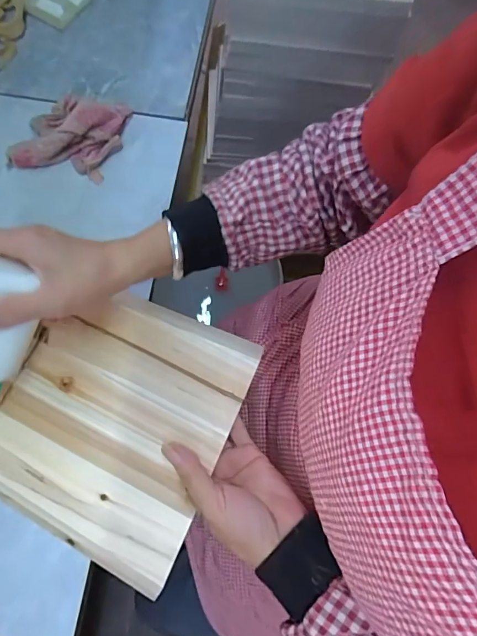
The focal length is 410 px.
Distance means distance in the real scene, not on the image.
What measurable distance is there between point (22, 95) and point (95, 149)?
0.138 metres

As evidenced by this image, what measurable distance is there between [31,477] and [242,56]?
0.510 meters

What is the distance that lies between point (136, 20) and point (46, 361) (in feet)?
1.518

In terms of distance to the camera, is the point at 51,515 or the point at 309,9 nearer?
the point at 51,515

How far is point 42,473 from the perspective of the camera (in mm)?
358

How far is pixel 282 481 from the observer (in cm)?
37.5

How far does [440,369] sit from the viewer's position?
0.689 feet

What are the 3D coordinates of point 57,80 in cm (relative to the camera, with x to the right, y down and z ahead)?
(-22.9, -30.0, 47.7)

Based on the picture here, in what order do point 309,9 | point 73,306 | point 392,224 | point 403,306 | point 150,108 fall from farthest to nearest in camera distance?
point 150,108
point 309,9
point 73,306
point 392,224
point 403,306

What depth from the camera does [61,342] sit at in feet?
1.259

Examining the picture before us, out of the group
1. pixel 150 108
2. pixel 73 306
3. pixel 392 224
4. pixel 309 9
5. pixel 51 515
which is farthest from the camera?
pixel 150 108

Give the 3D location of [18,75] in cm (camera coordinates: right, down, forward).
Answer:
(-27.8, -30.7, 47.0)

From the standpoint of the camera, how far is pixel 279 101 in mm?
550

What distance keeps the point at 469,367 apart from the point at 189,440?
0.250 meters

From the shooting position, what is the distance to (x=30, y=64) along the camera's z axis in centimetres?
47.8

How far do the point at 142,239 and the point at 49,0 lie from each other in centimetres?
42.4

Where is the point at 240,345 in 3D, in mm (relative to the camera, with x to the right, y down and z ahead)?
(-1, 25, 410)

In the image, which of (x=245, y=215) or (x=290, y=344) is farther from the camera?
(x=290, y=344)

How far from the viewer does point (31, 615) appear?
0.351 metres

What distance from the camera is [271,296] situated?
1.794 ft

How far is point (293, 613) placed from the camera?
0.327 meters

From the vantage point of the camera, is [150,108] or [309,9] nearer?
[309,9]
